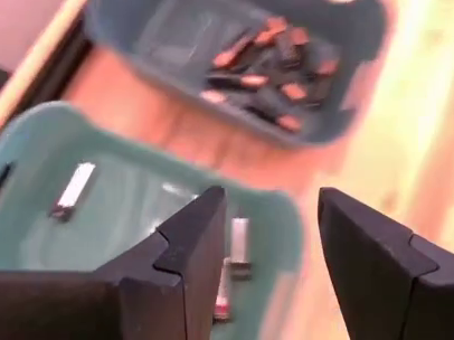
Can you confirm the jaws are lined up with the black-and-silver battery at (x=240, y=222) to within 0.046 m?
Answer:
no
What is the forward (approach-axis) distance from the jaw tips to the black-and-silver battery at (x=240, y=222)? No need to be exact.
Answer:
approx. 0.16 m
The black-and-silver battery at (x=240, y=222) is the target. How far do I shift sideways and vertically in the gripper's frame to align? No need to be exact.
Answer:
left 0.01 m / down 0.11 m
